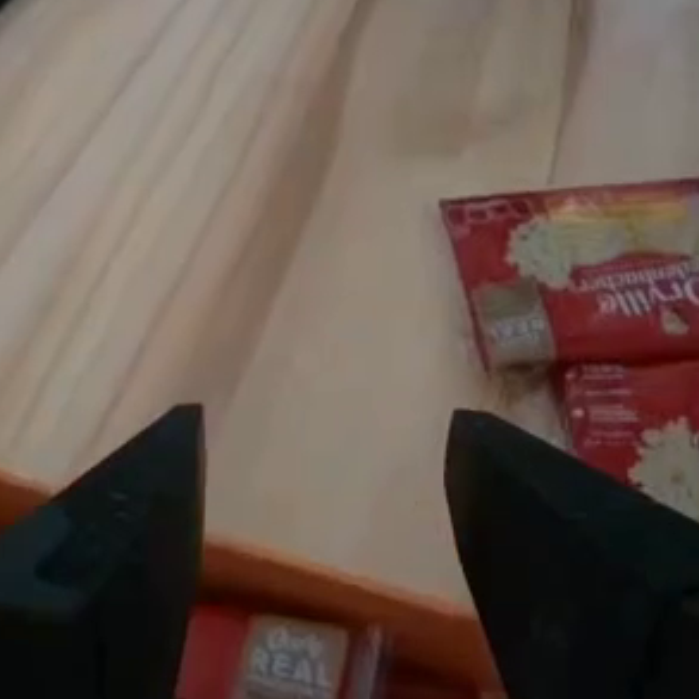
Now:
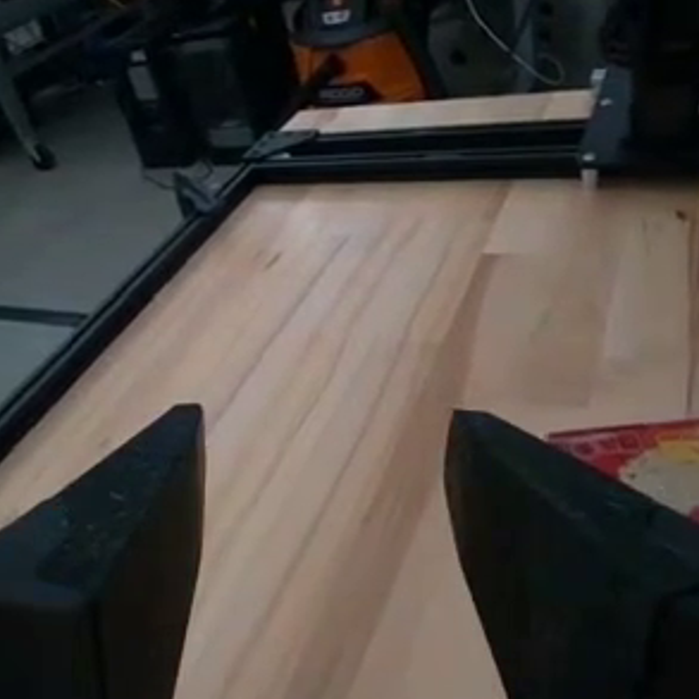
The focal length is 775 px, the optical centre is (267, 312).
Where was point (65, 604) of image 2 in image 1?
on the gripper
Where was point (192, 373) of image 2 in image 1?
[45, 104]
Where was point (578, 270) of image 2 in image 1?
[461, 12]
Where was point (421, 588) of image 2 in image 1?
[291, 331]
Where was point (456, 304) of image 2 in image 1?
[335, 41]
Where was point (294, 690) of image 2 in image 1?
hidden
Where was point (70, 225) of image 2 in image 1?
out of view
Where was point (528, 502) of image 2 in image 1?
on the gripper
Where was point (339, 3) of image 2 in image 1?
out of view
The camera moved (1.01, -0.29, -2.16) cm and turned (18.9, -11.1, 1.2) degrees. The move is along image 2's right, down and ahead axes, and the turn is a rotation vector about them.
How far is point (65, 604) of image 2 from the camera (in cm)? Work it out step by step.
Same point in image 1: it moves with the camera, so can't triangulate
Depth by eye ≈ 5.6 cm
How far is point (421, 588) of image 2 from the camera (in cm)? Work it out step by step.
Same point in image 1: (291, 331)
Lens distortion: small
Corrected for the turn = (291, 331) rotated by (-18.9, 11.1, -1.2) degrees = (456, 602)
Shift in x = 456 − 421 = 35 px
Pixels from centre = 456 − 267 = 189 px
Depth = (focal length × move right − pixels from centre × move ahead) / shift = (775 × 1.01 − 189 × (-2.16)) / 35 = (782.75 − (-408.24)) / 35 = 1190.99 / 35 = 34.0 cm
